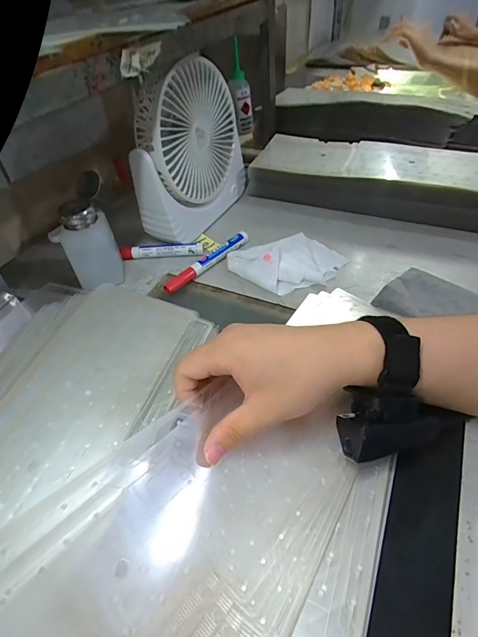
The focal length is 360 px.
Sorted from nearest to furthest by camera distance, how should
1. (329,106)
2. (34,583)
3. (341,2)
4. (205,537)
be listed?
(34,583), (205,537), (329,106), (341,2)

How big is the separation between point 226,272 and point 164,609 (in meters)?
0.346

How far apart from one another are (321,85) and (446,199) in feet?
2.754

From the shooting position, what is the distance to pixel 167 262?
49.5cm

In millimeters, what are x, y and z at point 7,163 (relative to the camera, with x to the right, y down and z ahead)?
(-339, -228, 531)

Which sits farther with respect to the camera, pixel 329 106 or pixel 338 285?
pixel 329 106

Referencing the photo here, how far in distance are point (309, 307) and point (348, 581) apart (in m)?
0.248

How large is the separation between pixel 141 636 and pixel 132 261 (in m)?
0.403

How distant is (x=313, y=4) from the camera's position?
1.122m

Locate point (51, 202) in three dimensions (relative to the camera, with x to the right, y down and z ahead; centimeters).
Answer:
(-31.5, -19.6, 61.0)

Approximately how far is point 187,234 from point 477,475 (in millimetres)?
413

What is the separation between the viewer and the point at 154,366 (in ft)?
1.153

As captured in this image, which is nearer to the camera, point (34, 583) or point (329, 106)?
point (34, 583)

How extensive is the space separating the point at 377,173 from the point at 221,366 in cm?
39.0

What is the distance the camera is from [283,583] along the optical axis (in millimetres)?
224

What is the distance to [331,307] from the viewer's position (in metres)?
0.394

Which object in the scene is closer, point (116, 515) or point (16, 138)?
point (116, 515)

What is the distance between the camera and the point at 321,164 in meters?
0.542

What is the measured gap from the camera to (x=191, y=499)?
246 mm

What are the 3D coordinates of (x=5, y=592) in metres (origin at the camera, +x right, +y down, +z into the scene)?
(-0.115, 0.135, 0.178)

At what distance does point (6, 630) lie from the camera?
0.571ft

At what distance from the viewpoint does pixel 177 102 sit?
16.63 inches

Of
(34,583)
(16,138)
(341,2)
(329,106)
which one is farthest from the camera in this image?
(341,2)
